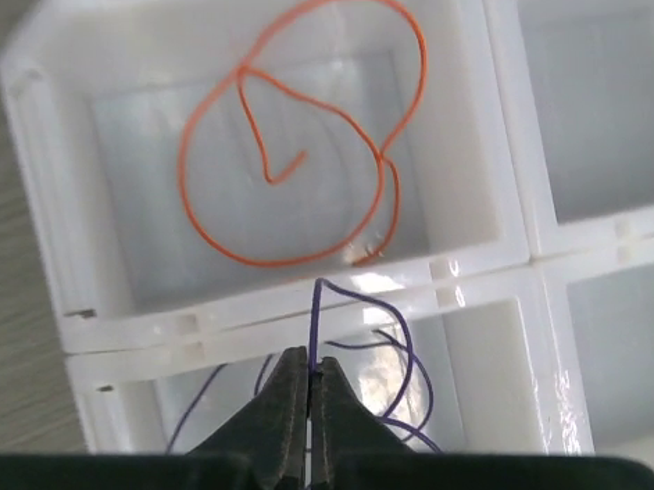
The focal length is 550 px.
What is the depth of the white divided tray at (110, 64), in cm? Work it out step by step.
Real span ≈ 18.1 cm
Opposite edges: (25, 177), (497, 91)
Apparent span = √((497 - 25)² + (177 - 91)²) = 480 px
Depth = focal length × real span / apparent span = 550 × 18.1 / 480 = 20.7 cm
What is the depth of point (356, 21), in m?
0.218
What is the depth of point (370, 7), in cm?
20.7
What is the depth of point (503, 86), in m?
0.190
